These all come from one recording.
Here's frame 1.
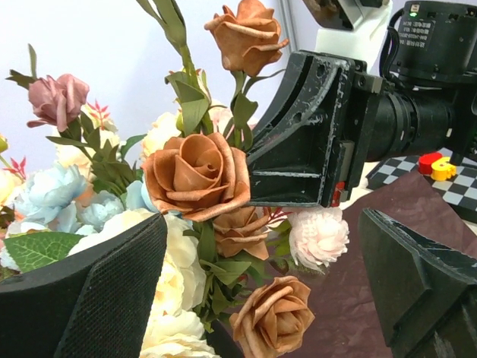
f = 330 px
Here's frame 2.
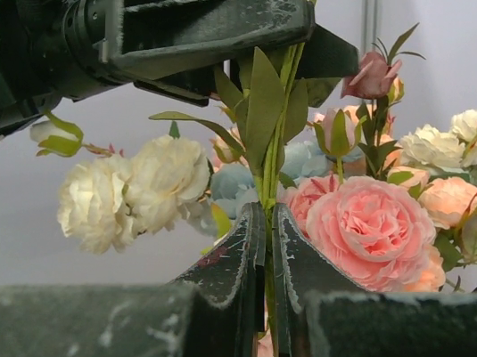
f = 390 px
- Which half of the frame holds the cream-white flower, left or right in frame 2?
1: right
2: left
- 2
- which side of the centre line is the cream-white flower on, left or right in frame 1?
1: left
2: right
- 2
